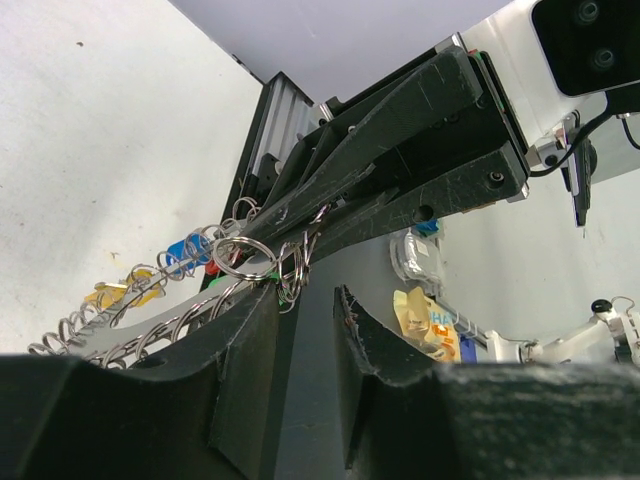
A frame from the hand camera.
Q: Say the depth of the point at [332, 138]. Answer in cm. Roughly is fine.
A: About 20 centimeters.
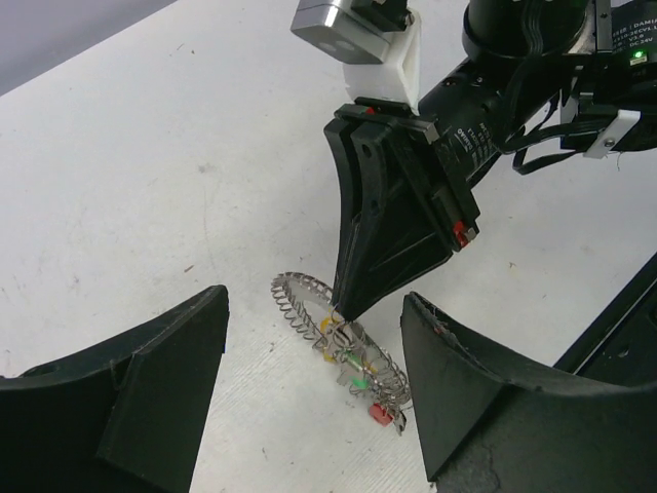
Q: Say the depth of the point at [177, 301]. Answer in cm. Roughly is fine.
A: About 45 centimeters.
